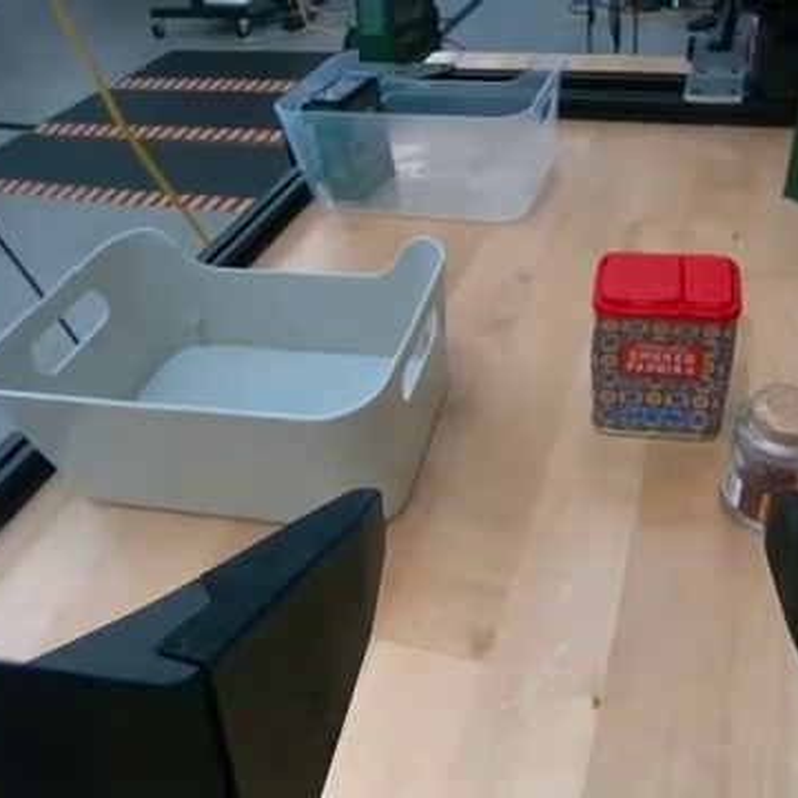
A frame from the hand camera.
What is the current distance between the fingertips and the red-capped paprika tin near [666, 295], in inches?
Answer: Estimated at 8.9 in.
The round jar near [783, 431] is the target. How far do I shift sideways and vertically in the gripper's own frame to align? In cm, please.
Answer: The sideways and vertical offset from the gripper's axis to the round jar near [783, 431] is 9.9 cm right and 5.1 cm down.
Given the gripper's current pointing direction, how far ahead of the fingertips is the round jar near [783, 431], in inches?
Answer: 6.6 in ahead.
